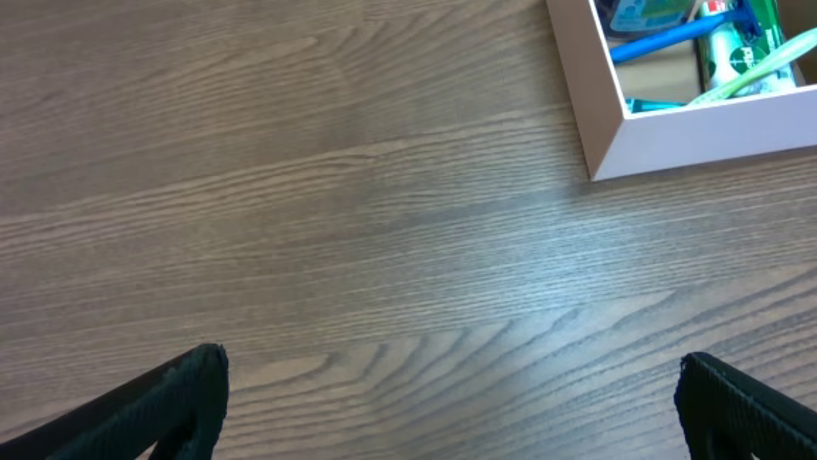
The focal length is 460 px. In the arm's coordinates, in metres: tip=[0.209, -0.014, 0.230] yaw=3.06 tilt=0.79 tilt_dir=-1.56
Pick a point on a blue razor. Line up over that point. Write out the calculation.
Blue razor: at (739, 14)
Going straight down, the gripper lands at: (483, 364)
Gap right in the picture: about 0.196 m
Gap up in the picture: about 0.252 m
Picture right, in the arm's axes = (cos(yaw), sin(yaw)) = (cos(3.06), sin(3.06)) = (-0.997, 0.082)
Picture up, in the arm's axes = (-sin(yaw), cos(yaw)) = (-0.082, -0.997)
Move = gap right * picture right + gap up * picture up = 0.196 * (-0.997, 0.082) + 0.252 * (-0.082, -0.997) = (-0.216, -0.235) m
Goal = tip + move = (0.209, -0.014) + (-0.216, -0.235) = (-0.007, -0.249) m
Distance to move = sqrt((-0.216)^2 + (-0.235)^2) = 0.319 m
Lined up to begin with (within 0.02 m)? 0.319 >= 0.02, so no
